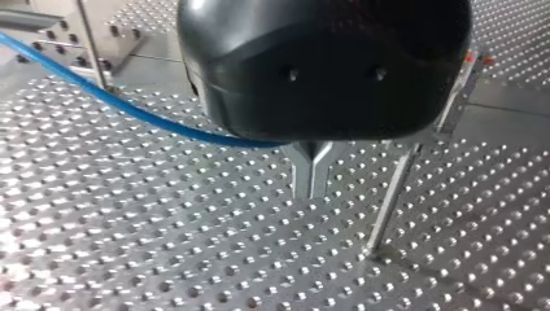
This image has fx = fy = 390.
Identify whichever of point 239,258 and point 522,205 lies farther from the camera. point 522,205
Estimate the camera's range to point 7,294. Measure in centimeters. 25.9 cm
Estimate the camera's range to point 343,272. Measure in centimeters. 27.8 cm
I'd like the distance from the camera to point 266,163. Measure in centimeters. 34.8 cm
